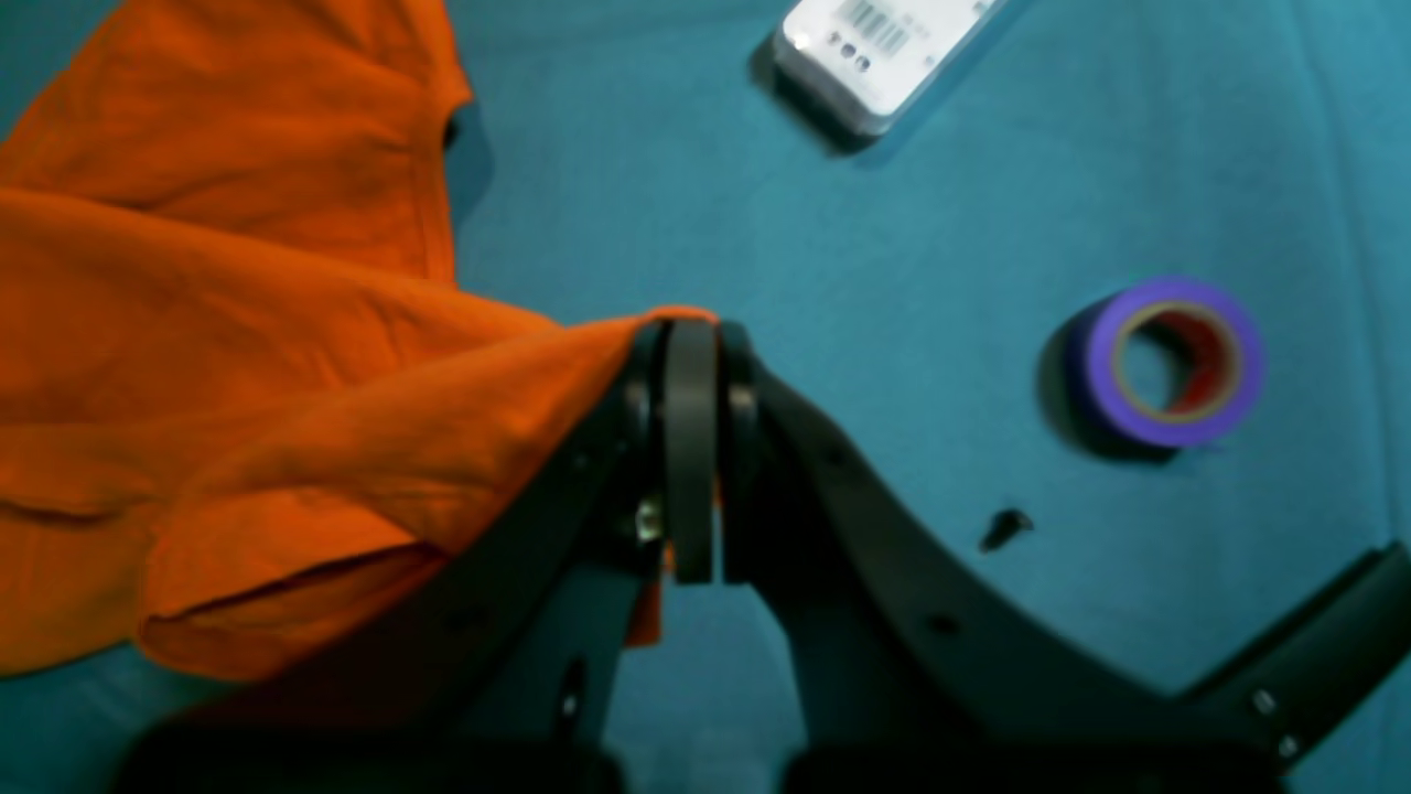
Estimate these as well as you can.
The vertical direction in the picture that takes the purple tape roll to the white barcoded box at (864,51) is up.
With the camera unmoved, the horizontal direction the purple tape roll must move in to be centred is left.
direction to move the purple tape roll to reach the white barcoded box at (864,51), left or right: left
